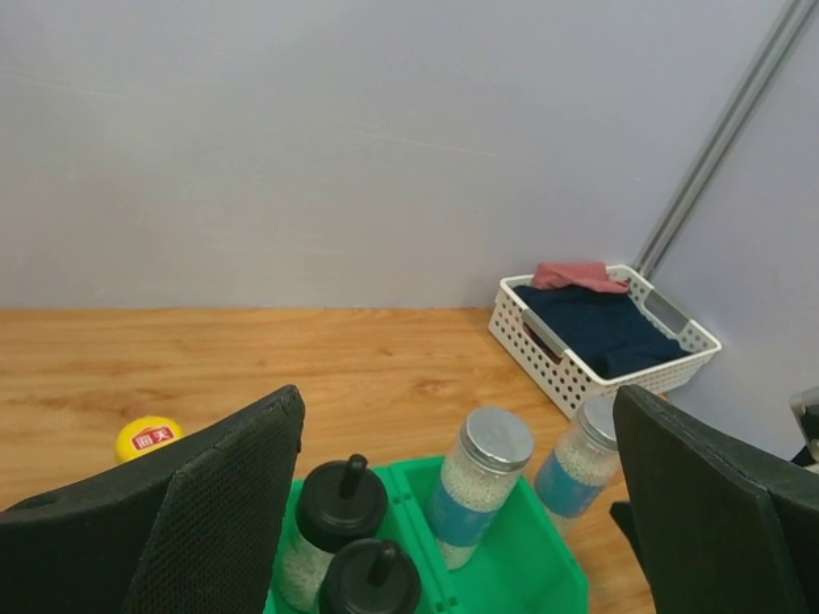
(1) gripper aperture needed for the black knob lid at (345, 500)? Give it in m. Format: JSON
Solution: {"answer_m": 0.063}
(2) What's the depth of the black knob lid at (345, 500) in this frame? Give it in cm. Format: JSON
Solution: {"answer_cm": 38.8}
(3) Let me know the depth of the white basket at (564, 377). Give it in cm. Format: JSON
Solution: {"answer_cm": 70.2}
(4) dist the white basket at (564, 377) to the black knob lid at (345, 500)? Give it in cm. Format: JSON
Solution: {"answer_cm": 37.9}
